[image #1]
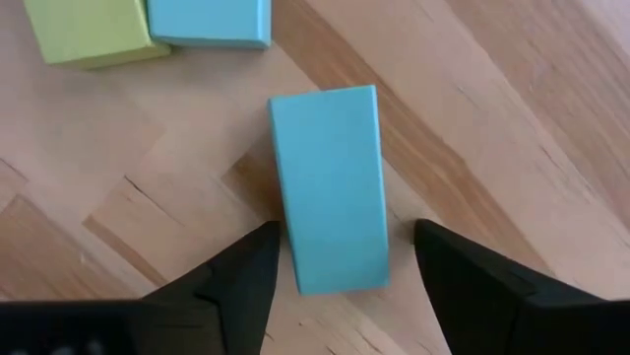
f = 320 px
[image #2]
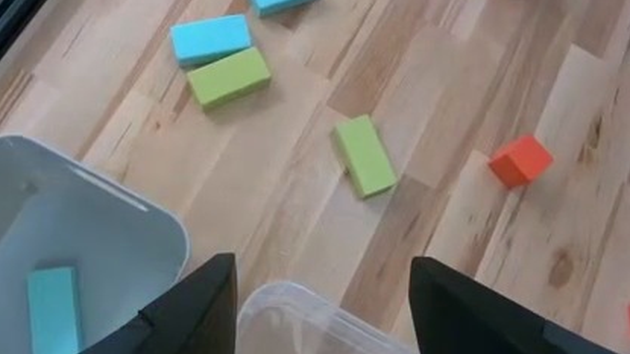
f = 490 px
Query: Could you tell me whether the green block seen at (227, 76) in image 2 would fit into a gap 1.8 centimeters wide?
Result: No.
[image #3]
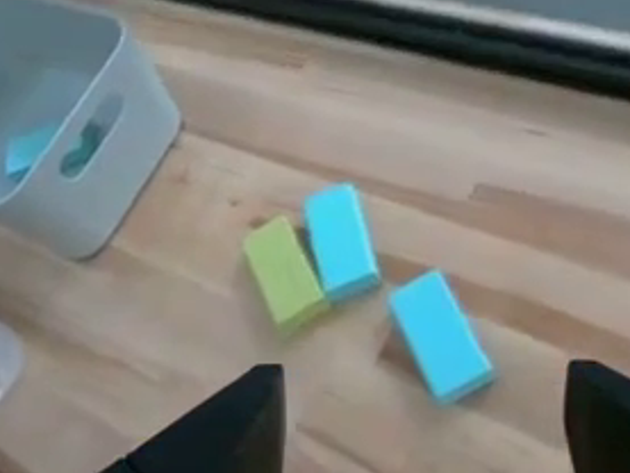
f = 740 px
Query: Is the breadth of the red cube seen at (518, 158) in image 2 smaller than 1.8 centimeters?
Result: No.
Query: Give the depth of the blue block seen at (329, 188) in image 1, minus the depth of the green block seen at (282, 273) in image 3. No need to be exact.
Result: -31 centimeters.
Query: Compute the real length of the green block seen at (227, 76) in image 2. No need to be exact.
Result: 6 centimeters.
